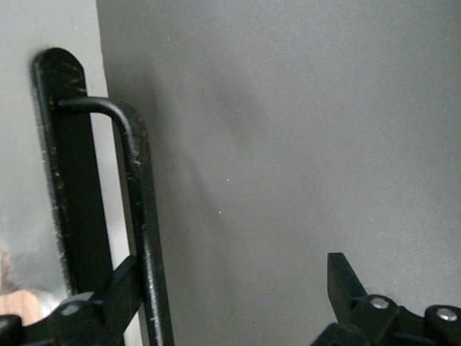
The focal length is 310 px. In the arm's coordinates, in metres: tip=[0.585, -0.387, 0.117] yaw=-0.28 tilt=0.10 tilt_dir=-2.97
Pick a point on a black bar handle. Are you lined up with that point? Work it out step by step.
Black bar handle: at (140, 225)
Going straight down, the gripper lands at: (259, 205)
Error right in the image ≈ -0.037 m
Error up in the image ≈ 0.037 m, ignoring height (the point only appears below the landing spot because of the viewpoint)
Image right, in the arm's axes = (cos(yaw), sin(yaw)) = (cos(-0.28), sin(-0.28)) = (0.961, -0.276)
Image up, in the arm's axes = (-sin(yaw), cos(yaw)) = (0.276, 0.961)
Move = error right * image right + error up * image up = -0.037 * (0.961, -0.276) + 0.037 * (0.276, 0.961) = (-0.025, 0.046) m
New position = tip + move = (0.585, -0.387) + (-0.025, 0.046) = (0.560, -0.341) m
Length of the move = sqrt((-0.025)^2 + 0.046^2) = 0.052 m
Lined up (within 0.02 m)? 0.052 >= 0.02, so no
